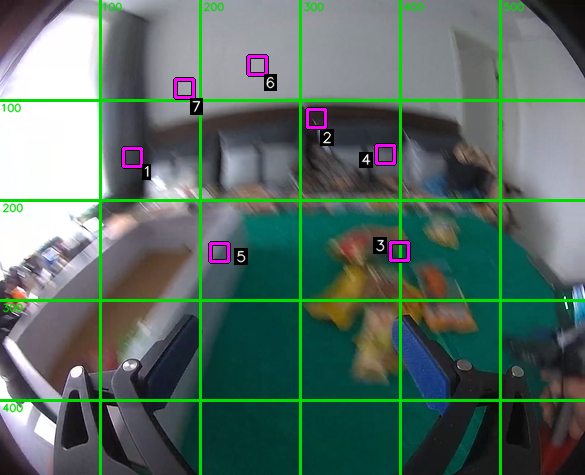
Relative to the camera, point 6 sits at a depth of 1.24 m.
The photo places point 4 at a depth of 1.29 m.
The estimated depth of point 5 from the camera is 0.34 m.
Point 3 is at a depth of 0.46 m.
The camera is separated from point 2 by 1.36 m.
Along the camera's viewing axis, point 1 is 1.40 m out.
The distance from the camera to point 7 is 1.30 m.
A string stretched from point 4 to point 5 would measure 1.34 m.
